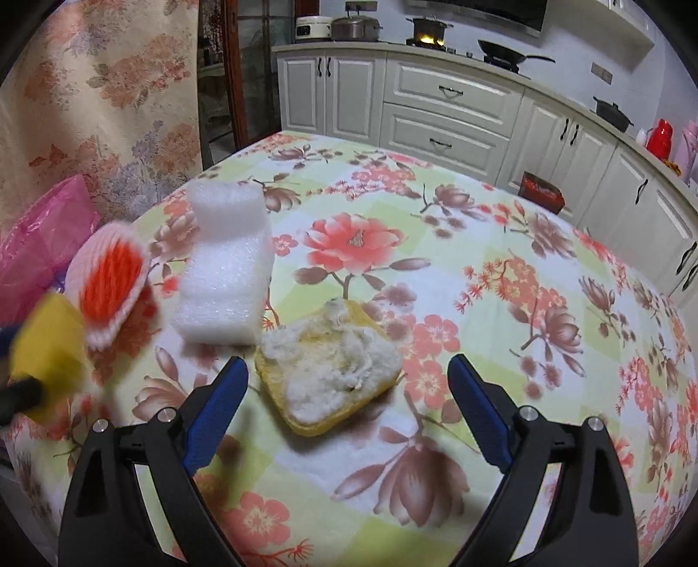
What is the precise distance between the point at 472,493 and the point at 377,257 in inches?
6.79

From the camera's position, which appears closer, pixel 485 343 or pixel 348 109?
pixel 485 343

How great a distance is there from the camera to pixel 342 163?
304 mm

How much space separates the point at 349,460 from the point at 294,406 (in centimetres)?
4.3

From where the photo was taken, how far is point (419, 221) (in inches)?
9.14

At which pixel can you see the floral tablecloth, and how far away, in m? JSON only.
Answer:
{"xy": [480, 305], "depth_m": 0.175}

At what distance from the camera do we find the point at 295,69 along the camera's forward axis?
126.3cm

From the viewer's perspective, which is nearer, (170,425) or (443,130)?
(170,425)

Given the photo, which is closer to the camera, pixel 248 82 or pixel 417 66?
pixel 417 66

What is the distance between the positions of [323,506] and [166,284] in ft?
0.625

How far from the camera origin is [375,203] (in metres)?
0.248

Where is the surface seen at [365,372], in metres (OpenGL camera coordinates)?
(0.008, -0.037, -0.114)

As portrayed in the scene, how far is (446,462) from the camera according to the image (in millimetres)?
111

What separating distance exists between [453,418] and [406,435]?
29 millimetres

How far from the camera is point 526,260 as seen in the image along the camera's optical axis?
0.208 metres

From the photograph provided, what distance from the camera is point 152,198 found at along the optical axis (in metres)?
0.433

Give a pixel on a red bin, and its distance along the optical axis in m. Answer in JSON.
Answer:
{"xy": [541, 192], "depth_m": 0.990}

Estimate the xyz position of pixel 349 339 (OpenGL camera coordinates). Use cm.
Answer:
(0.1, -2.5, -12.7)

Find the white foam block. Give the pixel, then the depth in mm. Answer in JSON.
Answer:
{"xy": [227, 271], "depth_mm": 147}

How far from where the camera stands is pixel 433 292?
18.1 centimetres
